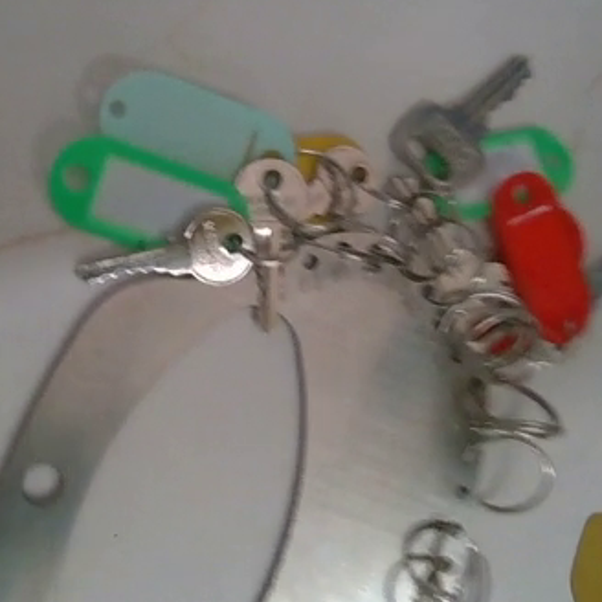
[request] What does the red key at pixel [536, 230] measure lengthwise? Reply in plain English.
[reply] The true length of the red key at pixel [536, 230], not its pixel size, is 1.9 inches.
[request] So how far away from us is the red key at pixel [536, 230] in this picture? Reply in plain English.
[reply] The red key at pixel [536, 230] sits 7.7 inches from the camera.
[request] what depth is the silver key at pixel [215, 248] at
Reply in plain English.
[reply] Measured from the camera, the silver key at pixel [215, 248] is 6.9 inches away.
